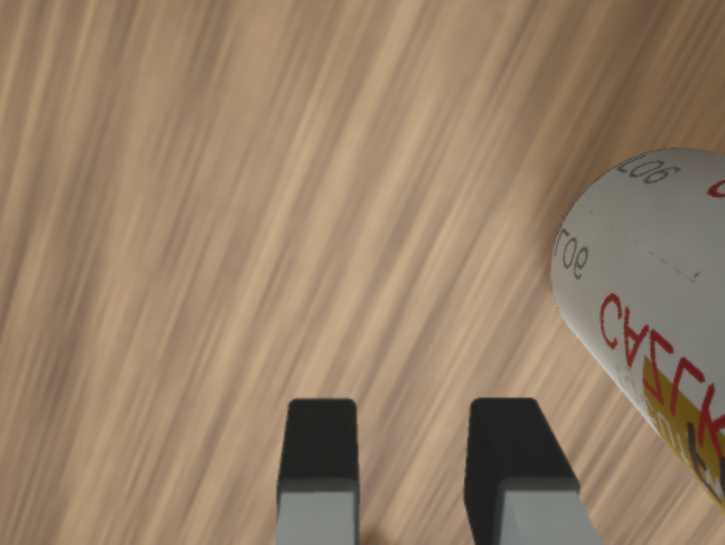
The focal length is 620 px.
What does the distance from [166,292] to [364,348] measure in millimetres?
61

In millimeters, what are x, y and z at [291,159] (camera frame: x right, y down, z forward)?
(-20, -31, 169)

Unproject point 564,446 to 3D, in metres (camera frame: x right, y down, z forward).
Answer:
(0.067, 0.057, 0.211)

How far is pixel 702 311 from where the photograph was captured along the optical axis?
115 mm

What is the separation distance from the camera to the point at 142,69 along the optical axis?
0.518ft

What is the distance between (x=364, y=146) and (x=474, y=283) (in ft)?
0.175

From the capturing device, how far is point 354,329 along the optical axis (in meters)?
0.190

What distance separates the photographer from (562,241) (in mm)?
173

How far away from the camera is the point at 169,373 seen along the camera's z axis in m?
0.192

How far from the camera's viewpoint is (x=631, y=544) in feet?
0.748

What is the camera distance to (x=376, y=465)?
20.9 centimetres

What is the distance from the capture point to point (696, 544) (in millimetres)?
230

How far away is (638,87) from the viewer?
0.550 ft

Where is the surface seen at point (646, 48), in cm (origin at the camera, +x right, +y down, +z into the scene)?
(7.6, -6.0, 16.4)
